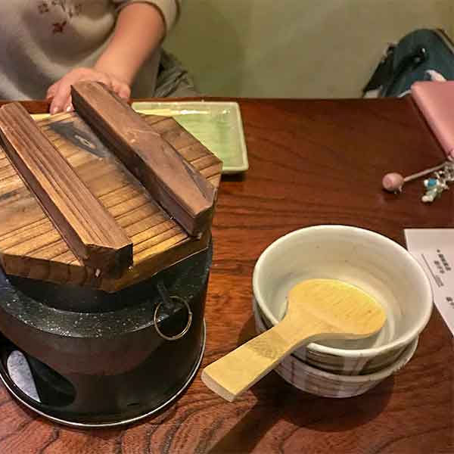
Query: Find the distance between the wooden rice paddle and the camera.
Result: 24.2 in.
Query: Would you mind estimating how wide the white ceramic bowl at 354,269 is?
Result: 5.0 in.
Query: Estimate depth: the metal tray under pot.
Result: 22.7 in.
